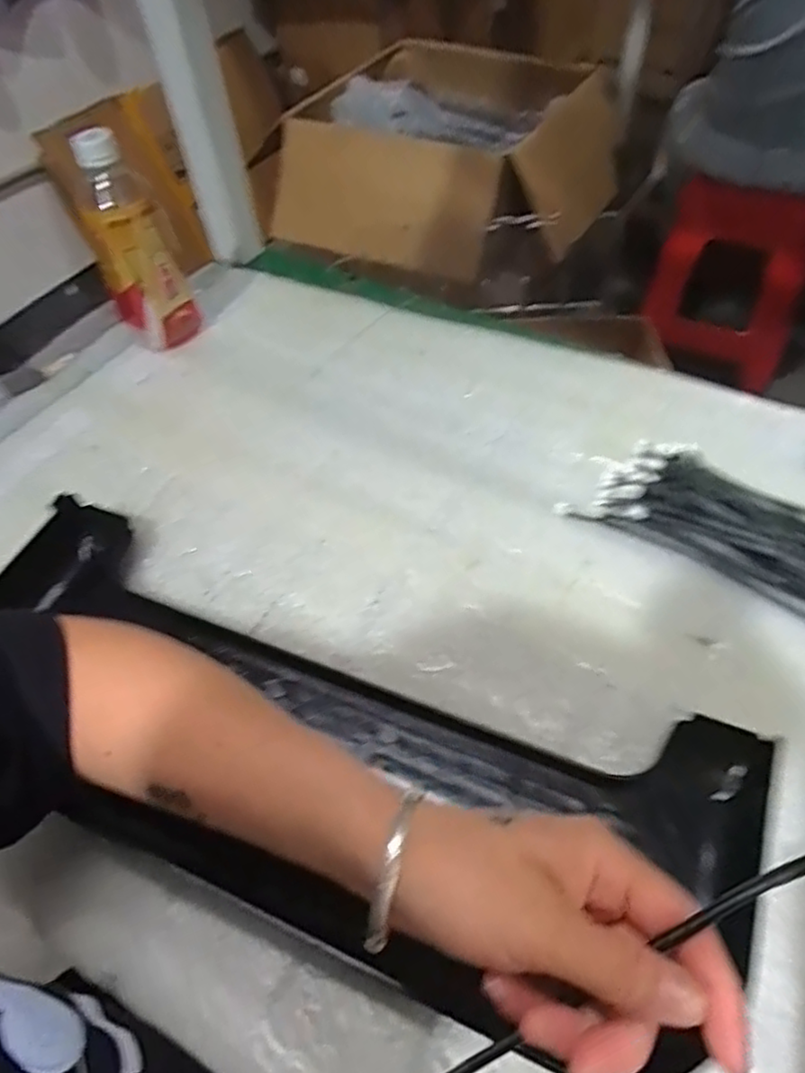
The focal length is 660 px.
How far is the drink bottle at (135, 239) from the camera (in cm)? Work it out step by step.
Edges: (88, 129), (175, 348)
True size ≈ 21.3 cm
Apparent size = √((175 - 88)² + (348 - 129)²) = 236 px
Depth = focal length × true size / apparent size = 660 × 21.3 / 236 = 59.6 cm
